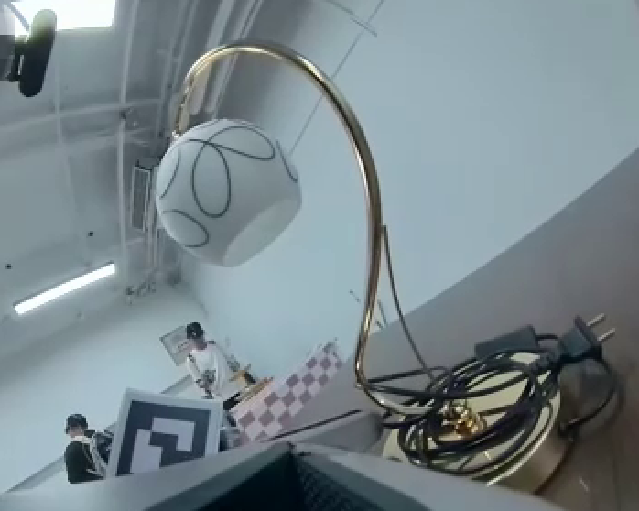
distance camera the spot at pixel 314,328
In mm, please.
Looks like 2752 mm.
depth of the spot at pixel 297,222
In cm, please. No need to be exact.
That's 245 cm.
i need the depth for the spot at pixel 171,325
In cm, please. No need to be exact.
About 382 cm.
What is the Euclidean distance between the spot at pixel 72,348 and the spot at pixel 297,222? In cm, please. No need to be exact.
It comes to 353 cm.
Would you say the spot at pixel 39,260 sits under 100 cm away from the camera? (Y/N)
N
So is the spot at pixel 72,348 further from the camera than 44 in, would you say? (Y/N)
Y
